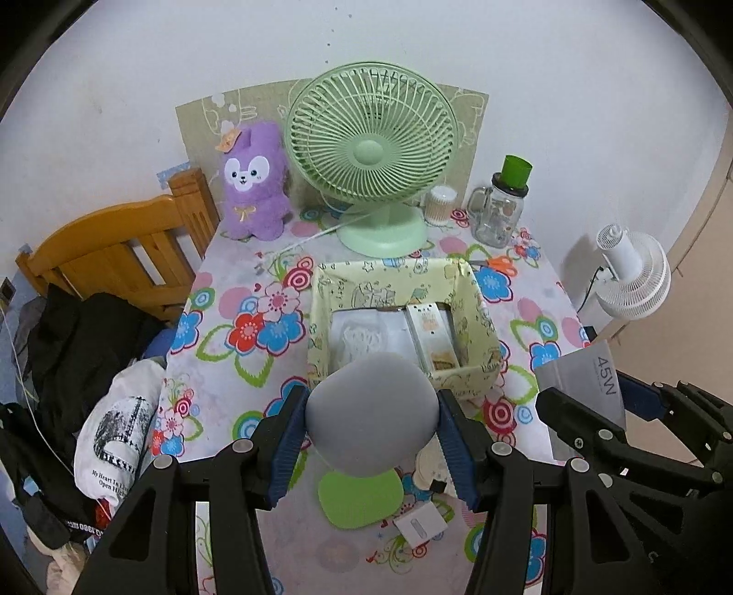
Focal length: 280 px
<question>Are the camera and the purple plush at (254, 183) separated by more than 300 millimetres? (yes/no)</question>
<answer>Yes.</answer>
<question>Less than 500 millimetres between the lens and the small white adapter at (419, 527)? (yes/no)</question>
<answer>Yes.</answer>
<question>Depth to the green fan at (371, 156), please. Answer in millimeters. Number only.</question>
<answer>287</answer>
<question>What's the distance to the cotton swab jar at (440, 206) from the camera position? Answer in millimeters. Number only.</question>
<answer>504</answer>
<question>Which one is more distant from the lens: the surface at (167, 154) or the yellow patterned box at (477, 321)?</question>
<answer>surface at (167, 154)</answer>
